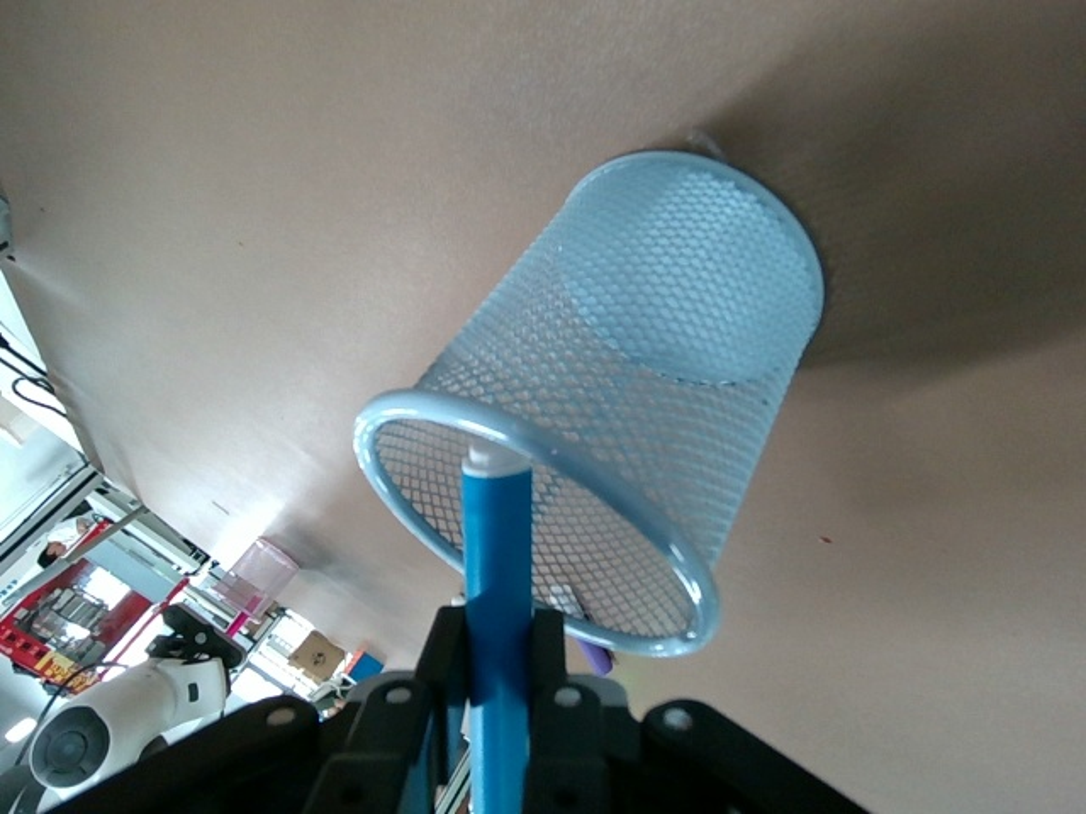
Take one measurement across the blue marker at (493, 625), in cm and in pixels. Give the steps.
Actual size ≈ 1.4 cm
Endpoints: (467, 625), (530, 625)
Size in the image = 530 − 467 = 63 px
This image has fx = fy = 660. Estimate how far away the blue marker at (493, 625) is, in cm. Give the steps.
Depth = focal length × actual size / size in the image = 660 × 1.4 / 63 = 14.7 cm
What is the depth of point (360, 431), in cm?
14.2
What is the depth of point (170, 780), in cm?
9.6
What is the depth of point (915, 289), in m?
0.158
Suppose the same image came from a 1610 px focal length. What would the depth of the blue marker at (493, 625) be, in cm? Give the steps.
Depth = focal length × actual size / size in the image = 1610 × 1.4 / 63 = 35.8 cm
